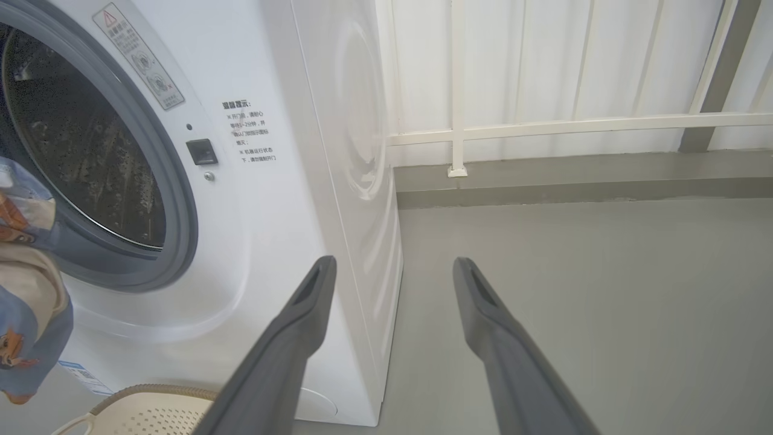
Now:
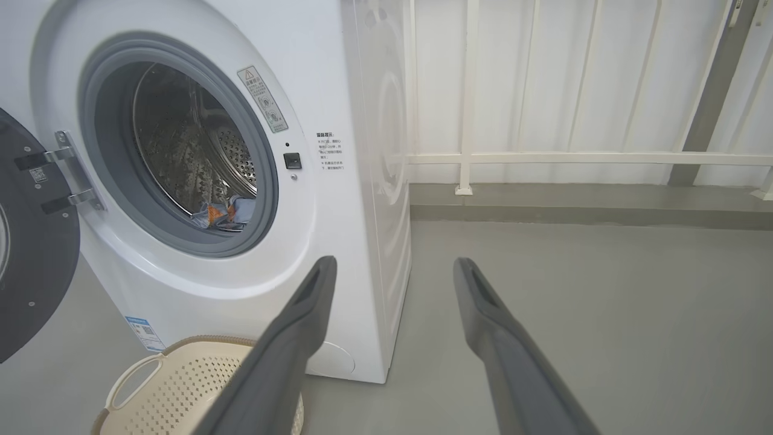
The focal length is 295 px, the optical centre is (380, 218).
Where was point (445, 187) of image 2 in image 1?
[437, 169]
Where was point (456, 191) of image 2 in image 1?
[449, 173]
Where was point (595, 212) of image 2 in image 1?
[606, 187]
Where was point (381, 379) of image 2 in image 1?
[372, 422]
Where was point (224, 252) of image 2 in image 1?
[149, 283]
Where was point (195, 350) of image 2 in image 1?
[137, 403]
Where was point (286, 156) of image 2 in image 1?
[191, 145]
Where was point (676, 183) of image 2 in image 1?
[688, 149]
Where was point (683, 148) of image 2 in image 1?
[701, 110]
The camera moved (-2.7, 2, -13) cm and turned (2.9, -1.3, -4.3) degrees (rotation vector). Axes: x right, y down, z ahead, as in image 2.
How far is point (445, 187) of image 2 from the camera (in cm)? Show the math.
In image 1: (437, 169)
Lens distortion: small
With the camera's turn undone = (437, 169) rotated by (-2.9, 1.3, 4.3) degrees = (447, 189)
Parallax in x = 447 - 445 = 2 px, too small to triangulate
Estimated depth ≈ 118.8 cm
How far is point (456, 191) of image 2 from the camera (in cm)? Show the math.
In image 1: (449, 173)
Lens distortion: small
With the camera's turn undone = (449, 173) rotated by (-2.9, 1.3, 4.3) degrees = (458, 193)
Parallax in x = 458 - 456 = 2 px, too small to triangulate
Estimated depth ≈ 114.1 cm
